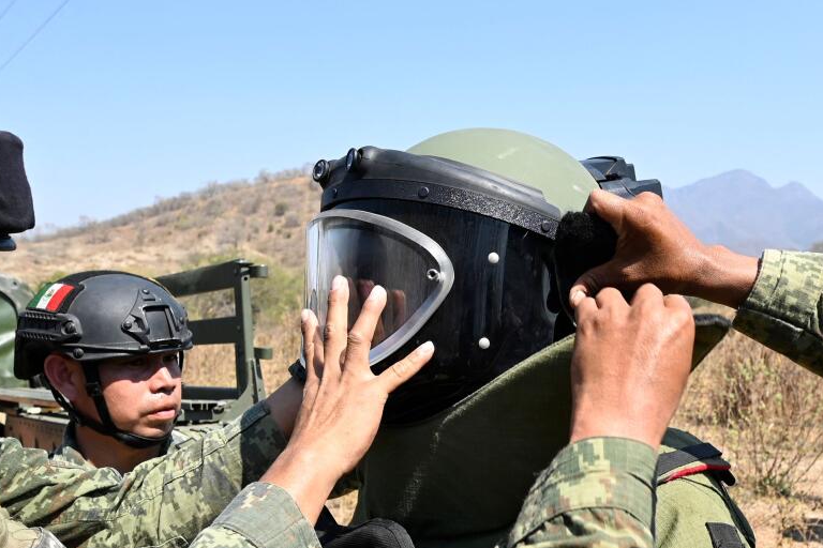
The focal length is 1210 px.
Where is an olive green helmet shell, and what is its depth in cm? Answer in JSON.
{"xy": [455, 252], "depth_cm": 100.4}
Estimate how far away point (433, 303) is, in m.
1.00
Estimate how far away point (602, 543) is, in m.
0.74
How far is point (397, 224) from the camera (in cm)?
100.5
